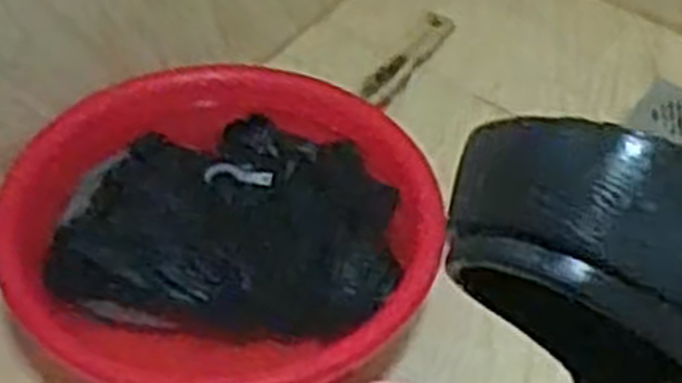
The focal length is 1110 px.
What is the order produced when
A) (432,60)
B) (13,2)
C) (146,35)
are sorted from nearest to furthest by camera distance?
(13,2)
(146,35)
(432,60)

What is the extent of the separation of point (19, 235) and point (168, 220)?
12.2cm

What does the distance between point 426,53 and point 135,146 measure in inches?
15.35

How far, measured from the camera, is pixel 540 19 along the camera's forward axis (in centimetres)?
131.4

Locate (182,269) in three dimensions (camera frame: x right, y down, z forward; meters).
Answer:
(-0.134, 0.067, 0.959)

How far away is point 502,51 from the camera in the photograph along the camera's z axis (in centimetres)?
126.9

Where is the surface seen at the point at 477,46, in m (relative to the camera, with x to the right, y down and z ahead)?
(0.156, -0.166, 1.267)

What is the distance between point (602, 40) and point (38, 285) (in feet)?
2.341

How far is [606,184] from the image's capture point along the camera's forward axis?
11.78 inches

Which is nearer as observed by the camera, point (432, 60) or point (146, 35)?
point (146, 35)

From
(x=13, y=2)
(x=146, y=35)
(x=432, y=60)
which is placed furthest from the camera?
(x=432, y=60)

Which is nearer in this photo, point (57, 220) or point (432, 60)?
point (57, 220)

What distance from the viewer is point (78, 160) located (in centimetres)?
97.1

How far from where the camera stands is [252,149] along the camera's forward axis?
1.011 m

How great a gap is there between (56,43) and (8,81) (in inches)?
2.02

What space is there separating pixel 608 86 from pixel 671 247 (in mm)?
987

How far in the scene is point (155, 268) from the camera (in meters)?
0.955

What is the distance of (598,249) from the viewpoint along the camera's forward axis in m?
0.298

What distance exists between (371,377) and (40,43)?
38.7 cm

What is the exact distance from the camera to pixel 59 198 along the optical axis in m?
0.957

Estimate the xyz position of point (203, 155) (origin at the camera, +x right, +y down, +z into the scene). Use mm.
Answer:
(-121, -31, 999)

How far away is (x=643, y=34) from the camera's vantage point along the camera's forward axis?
130.9cm
